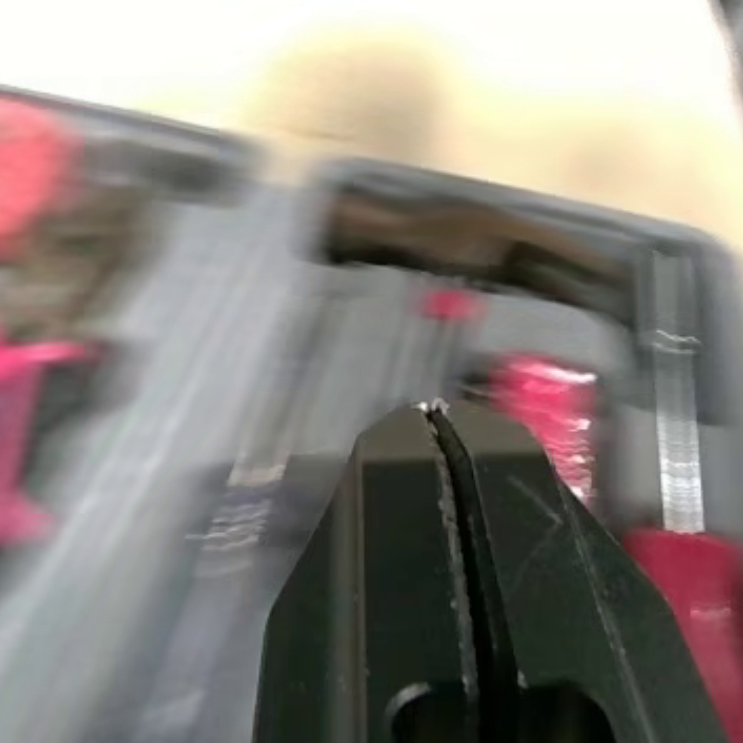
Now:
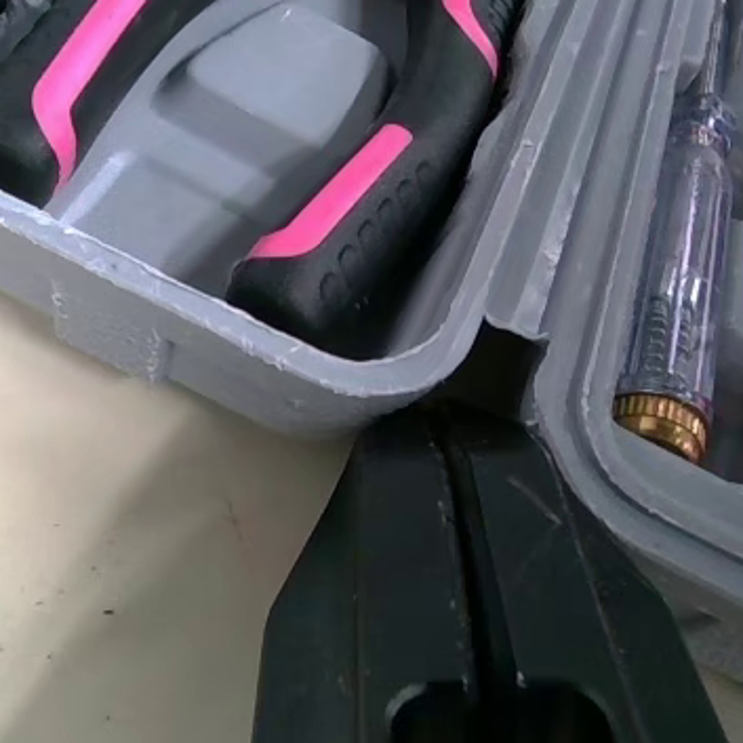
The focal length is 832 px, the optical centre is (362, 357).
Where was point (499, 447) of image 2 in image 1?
on the gripper
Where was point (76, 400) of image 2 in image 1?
out of view
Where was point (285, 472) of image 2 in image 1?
out of view
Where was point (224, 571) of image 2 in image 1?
out of view
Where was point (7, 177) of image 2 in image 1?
out of view
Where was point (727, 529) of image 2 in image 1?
out of view
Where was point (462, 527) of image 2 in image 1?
on the gripper
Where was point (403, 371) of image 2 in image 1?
out of view
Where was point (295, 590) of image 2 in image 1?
on the gripper
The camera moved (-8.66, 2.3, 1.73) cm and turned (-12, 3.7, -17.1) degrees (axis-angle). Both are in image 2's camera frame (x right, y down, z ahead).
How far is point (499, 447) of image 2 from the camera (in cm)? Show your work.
Match in image 1: it moves with the camera, so can't triangulate
Depth by eye ≈ 7.9 cm
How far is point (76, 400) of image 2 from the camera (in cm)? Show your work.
Match in image 1: out of view, so can't triangulate
Depth by eye ≈ 9.1 cm
